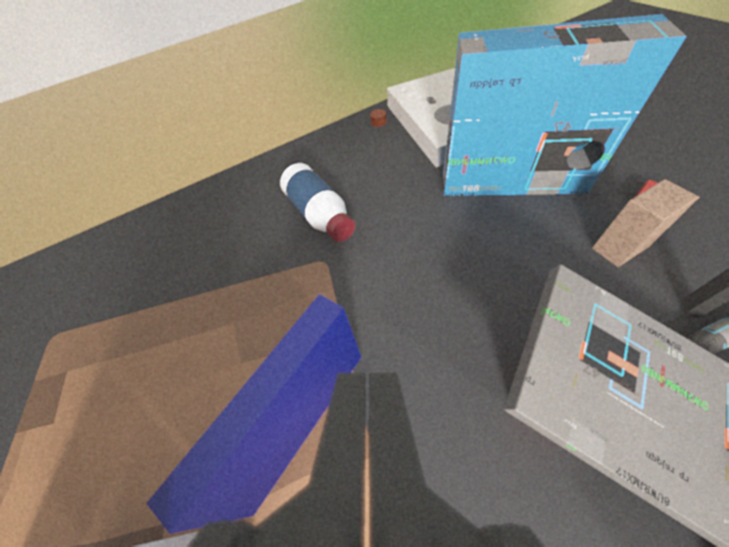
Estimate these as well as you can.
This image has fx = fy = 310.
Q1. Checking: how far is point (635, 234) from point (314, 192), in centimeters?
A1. 31

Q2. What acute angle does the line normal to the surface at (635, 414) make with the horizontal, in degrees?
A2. 71

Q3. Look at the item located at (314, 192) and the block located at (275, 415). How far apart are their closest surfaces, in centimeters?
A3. 12

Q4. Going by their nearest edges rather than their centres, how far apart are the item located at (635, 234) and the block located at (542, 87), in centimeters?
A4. 6

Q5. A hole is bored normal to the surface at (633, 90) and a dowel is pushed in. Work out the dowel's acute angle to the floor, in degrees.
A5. 0

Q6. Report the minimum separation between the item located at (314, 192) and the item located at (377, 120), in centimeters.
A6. 15

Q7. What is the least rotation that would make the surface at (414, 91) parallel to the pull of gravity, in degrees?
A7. 89

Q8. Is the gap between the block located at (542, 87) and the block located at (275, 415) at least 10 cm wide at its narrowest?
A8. yep

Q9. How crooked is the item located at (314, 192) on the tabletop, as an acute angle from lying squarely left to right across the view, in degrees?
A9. 55

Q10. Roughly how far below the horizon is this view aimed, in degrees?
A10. 55

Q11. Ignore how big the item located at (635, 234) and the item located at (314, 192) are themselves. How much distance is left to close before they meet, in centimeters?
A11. 24

